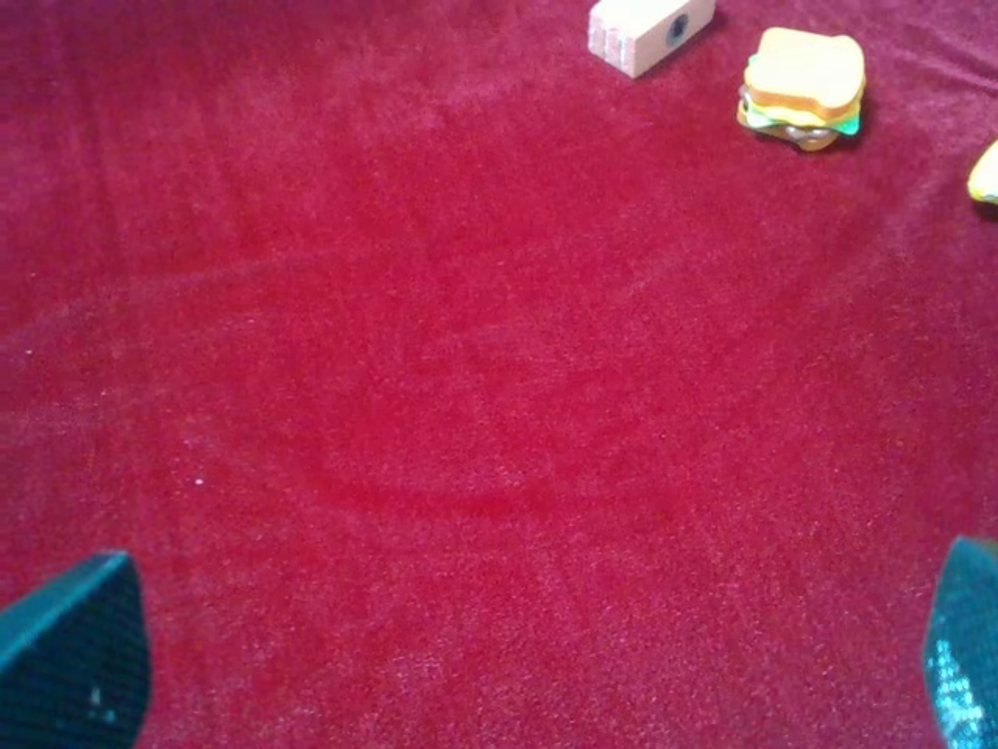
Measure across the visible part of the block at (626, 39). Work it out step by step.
Real size ≈ 5.5 cm
Opposite edges: (588, 39), (690, 39)
Apparent size = 690 − 588 = 102 px
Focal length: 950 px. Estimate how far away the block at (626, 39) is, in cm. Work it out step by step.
Distance = focal length × real size / apparent size = 950 × 5.5 / 102 = 51.2 cm
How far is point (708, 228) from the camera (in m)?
0.454
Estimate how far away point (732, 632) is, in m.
0.357
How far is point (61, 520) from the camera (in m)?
0.390
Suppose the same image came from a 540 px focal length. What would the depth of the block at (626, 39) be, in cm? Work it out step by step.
Distance = focal length × real size / apparent size = 540 × 5.5 / 102 = 29.1 cm
